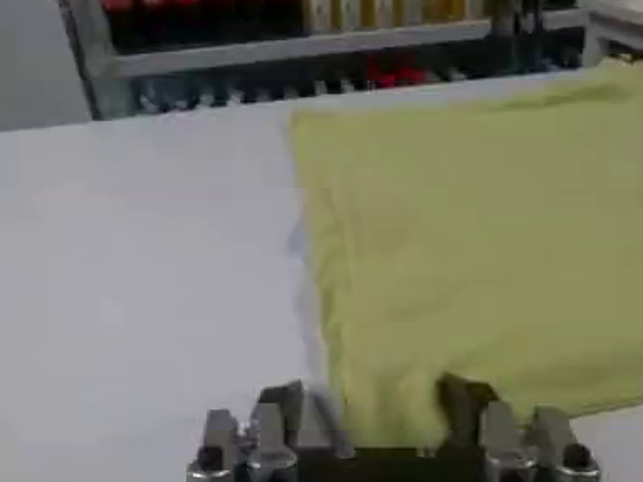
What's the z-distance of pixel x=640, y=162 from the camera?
~413 millimetres.
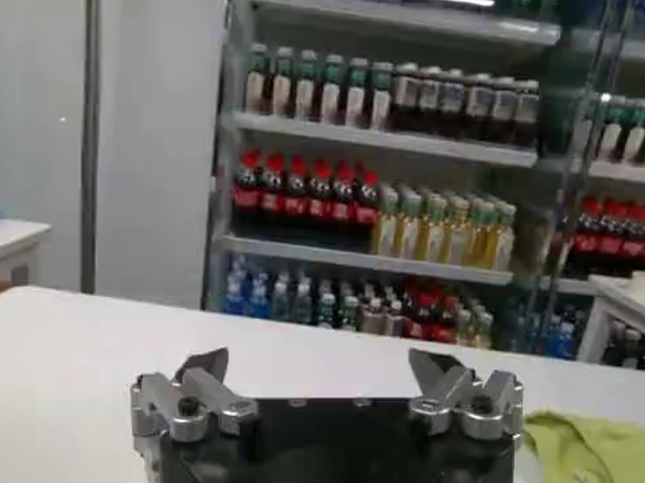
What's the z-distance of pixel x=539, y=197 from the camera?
~1319 millimetres.
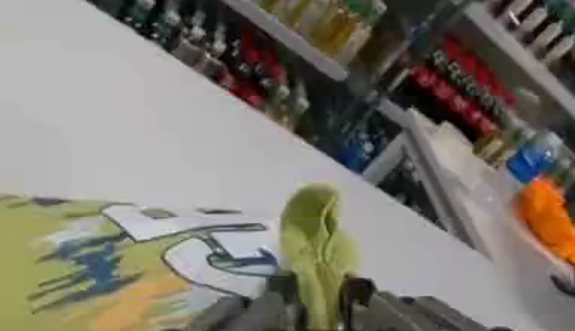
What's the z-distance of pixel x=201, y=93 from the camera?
~567 millimetres.
